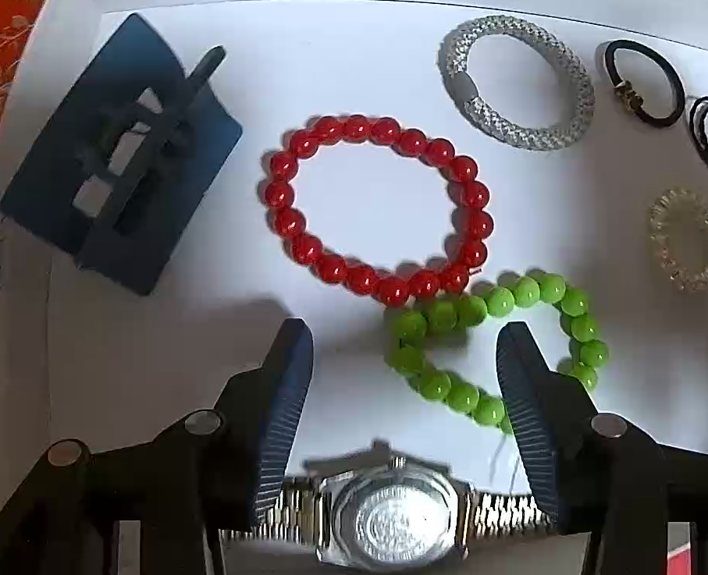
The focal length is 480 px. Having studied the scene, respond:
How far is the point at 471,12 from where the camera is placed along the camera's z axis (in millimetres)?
164

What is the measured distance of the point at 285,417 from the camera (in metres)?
0.098

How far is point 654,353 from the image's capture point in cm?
14.8

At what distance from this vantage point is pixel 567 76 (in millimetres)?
160

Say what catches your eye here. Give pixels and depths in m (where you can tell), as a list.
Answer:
- dark blue jewelry stand (120,164)
- charm (643,86): 0.166 m
- metal watch (389,515): 0.126 m
- green bead bracelet (491,347)
- red bead bracelet (378,211)
- silver mesh bracelet (514,82)

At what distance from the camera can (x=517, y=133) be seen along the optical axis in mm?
152

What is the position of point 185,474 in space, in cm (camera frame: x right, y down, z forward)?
(-2.8, 3.1, 7.1)

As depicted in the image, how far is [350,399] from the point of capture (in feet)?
0.456

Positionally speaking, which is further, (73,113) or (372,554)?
(372,554)

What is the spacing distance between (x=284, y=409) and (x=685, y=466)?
0.259ft

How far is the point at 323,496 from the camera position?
0.126m

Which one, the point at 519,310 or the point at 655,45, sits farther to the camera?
the point at 655,45

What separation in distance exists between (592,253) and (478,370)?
0.191 feet

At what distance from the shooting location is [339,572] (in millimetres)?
128

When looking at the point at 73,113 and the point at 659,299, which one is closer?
the point at 73,113

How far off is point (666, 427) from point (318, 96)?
0.567ft

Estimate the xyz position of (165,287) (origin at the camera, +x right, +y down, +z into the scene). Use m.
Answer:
(-0.057, 0.001, 0.139)

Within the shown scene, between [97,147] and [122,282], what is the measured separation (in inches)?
1.61
